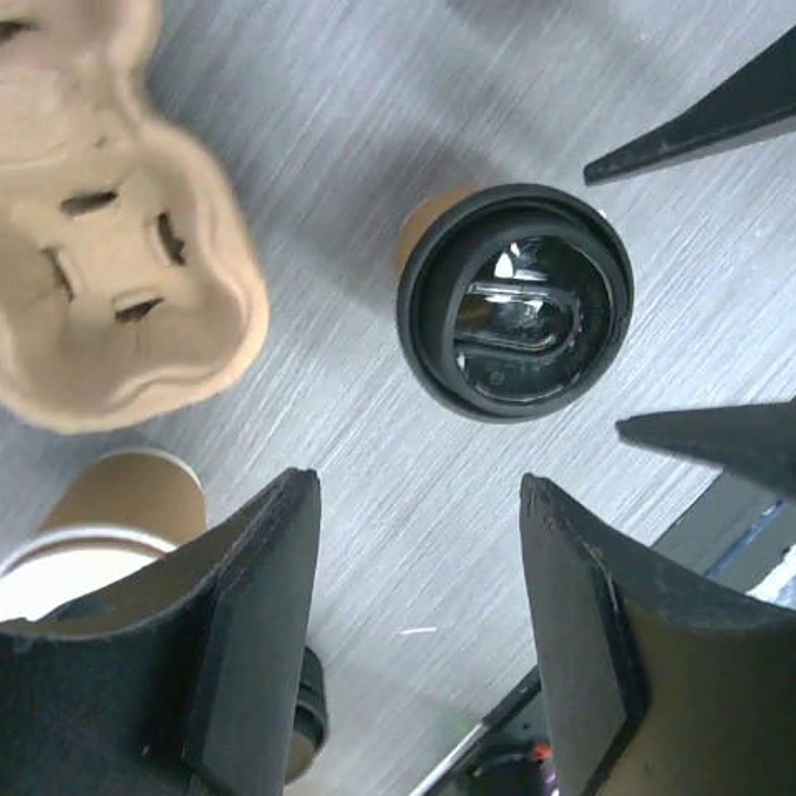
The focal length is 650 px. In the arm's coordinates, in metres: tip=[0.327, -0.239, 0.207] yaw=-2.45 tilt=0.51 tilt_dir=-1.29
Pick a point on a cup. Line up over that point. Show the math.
Cup: pixel (135, 506)
Going straight down, the gripper lands at: (336, 287)
Offset right in the picture ≈ -0.095 m
Offset up in the picture ≈ -0.072 m
Picture right, in the arm's axes = (cos(yaw), sin(yaw)) = (cos(-2.45), sin(-2.45)) = (-0.770, -0.638)
Picture up, in the arm's axes = (-sin(yaw), cos(yaw)) = (0.638, -0.770)
Move = offset right × picture right + offset up × picture up = -0.095 × (-0.770, -0.638) + (-0.072) × (0.638, -0.770) = (0.027, 0.116) m
New position = tip + move = (0.327, -0.239) + (0.027, 0.116) = (0.354, -0.123) m
Length of the move = √(0.027² + 0.116²) = 0.119 m
Lined up before moving (within 0.02 m)? 0.119 ≥ 0.02, so no
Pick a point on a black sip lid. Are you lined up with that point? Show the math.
Black sip lid: pixel (518, 282)
Going straight down, the gripper lands at: (336, 287)
Offset right in the picture ≈ 0.052 m
Offset up in the picture ≈ 0.026 m
Picture right, in the arm's axes = (cos(yaw), sin(yaw)) = (cos(-2.45), sin(-2.45)) = (-0.770, -0.638)
Picture up, in the arm's axes = (-sin(yaw), cos(yaw)) = (0.638, -0.770)
Move = offset right × picture right + offset up × picture up = 0.052 × (-0.770, -0.638) + 0.026 × (0.638, -0.770) = (-0.023, -0.053) m
New position = tip + move = (0.327, -0.239) + (-0.023, -0.053) = (0.304, -0.292) m
Length of the move = √((-0.023)² + (-0.053)²) = 0.058 m
Lined up (within 0.02 m)? 0.058 ≥ 0.02, so no
